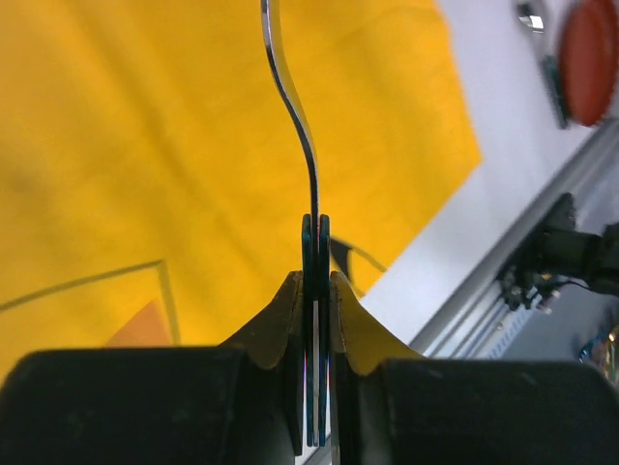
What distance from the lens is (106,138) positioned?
21.1 centimetres

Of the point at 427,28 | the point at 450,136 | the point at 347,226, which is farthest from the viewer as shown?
the point at 450,136

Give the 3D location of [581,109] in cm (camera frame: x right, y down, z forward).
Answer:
(39.7, -18.3, 55.4)

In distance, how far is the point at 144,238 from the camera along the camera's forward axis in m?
0.23

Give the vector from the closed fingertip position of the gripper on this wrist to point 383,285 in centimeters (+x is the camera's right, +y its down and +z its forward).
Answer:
(6.6, 3.1, 21.8)

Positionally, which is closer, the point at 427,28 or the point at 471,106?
the point at 427,28

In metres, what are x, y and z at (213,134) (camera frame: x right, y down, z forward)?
(-0.066, -0.064, 0.246)

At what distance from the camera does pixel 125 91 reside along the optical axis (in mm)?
212

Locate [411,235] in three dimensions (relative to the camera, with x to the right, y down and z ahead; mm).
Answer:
(98, 3, 381)

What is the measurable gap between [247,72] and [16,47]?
0.12 meters

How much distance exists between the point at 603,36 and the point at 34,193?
0.73 meters

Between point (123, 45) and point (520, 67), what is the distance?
1.468 feet

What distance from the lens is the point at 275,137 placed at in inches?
10.74

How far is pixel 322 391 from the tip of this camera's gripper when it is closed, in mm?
51

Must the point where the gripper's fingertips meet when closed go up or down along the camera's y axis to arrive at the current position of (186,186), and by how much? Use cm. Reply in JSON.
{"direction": "up", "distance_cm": 4.9}

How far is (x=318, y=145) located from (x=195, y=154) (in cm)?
9.8

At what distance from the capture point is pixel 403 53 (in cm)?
33.6

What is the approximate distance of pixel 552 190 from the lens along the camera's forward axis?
1.790 ft

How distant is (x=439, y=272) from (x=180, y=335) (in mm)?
285

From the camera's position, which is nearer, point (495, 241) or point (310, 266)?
point (310, 266)

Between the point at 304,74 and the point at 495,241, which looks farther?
the point at 495,241

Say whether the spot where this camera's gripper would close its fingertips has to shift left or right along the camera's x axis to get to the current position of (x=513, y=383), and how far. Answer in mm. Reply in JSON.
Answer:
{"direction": "right", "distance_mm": 16}

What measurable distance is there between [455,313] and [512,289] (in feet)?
0.36

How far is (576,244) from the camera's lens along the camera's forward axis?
467 millimetres

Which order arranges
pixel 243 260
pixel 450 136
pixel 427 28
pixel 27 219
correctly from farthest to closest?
pixel 450 136
pixel 427 28
pixel 243 260
pixel 27 219

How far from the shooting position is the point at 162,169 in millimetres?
231

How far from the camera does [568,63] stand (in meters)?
0.51
